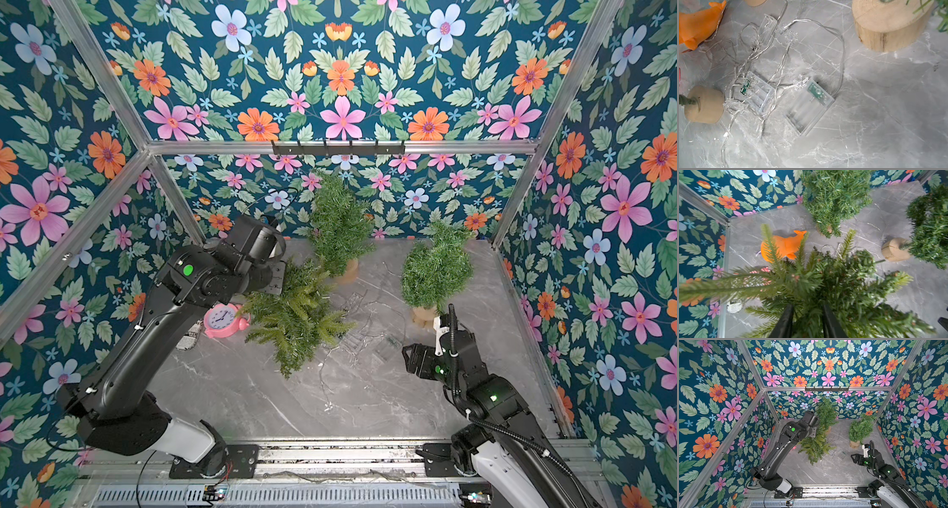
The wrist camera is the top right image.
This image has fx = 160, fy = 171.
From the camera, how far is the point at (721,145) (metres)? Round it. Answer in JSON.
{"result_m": 0.32}
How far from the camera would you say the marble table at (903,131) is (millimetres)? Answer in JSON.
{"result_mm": 216}
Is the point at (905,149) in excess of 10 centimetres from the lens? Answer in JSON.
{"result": true}
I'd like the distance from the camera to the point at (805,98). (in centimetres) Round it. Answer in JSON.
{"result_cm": 28}
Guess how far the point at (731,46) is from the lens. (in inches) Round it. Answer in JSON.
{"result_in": 16}
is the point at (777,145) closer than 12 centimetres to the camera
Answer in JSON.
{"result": false}
